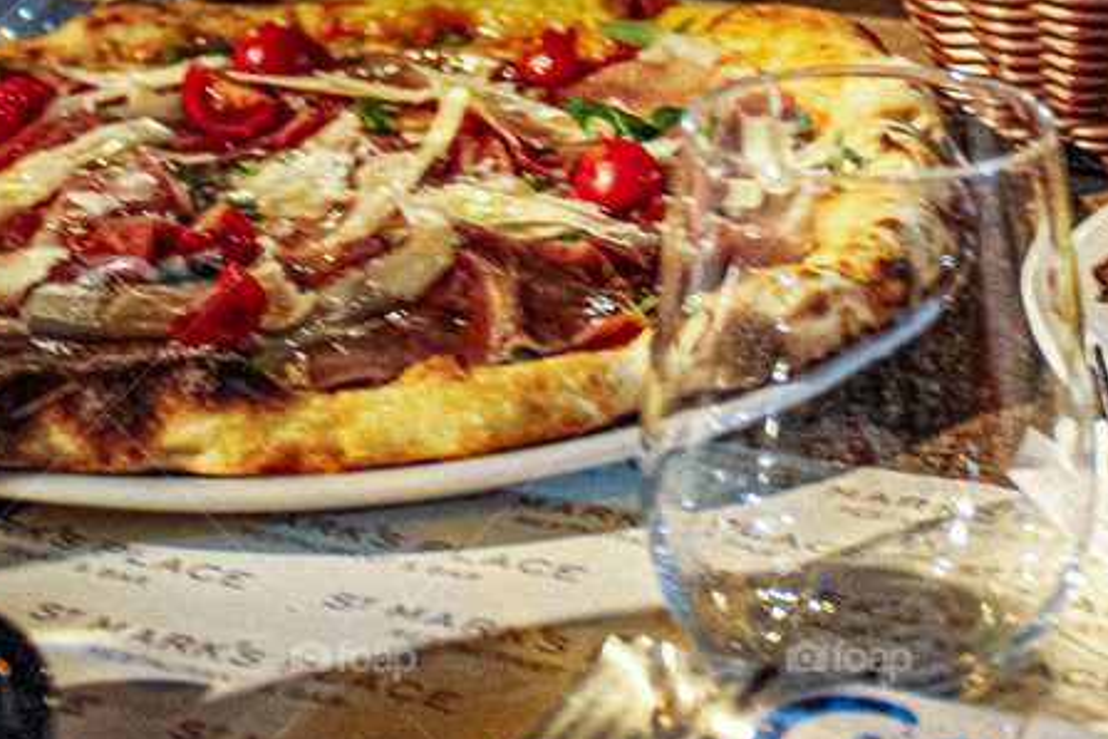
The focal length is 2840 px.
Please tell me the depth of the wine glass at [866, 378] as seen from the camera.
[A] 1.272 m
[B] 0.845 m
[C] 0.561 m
[C]
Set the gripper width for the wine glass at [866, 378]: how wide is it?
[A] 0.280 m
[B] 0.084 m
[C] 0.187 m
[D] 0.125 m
[B]
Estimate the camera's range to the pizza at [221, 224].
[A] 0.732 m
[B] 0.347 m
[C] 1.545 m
[A]
